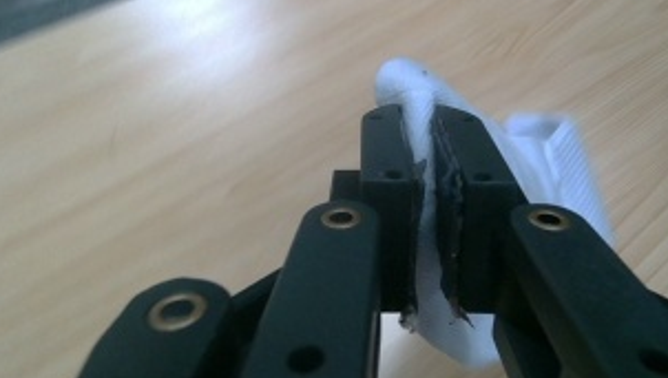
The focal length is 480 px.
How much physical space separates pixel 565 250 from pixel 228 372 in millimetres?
49

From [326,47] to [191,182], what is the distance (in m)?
0.137

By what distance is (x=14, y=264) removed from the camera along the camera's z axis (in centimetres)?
27.6

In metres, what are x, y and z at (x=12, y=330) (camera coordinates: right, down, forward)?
(-0.157, 0.069, 0.258)

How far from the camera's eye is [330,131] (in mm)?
309

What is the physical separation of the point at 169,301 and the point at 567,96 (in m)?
0.317

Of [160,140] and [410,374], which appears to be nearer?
[410,374]

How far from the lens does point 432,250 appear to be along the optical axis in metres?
0.099

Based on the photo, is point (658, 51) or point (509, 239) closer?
point (509, 239)

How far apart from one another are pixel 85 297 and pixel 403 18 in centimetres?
27.8

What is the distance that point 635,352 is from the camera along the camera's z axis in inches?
1.95

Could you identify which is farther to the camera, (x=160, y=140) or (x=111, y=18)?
(x=111, y=18)

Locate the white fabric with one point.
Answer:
(419,96)

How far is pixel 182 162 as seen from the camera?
0.996 feet

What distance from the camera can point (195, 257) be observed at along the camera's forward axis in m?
0.271

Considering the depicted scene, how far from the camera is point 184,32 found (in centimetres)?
36.5

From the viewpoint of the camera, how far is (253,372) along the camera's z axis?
0.052 m

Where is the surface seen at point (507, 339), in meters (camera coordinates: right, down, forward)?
(0.029, 0.025, 0.078)
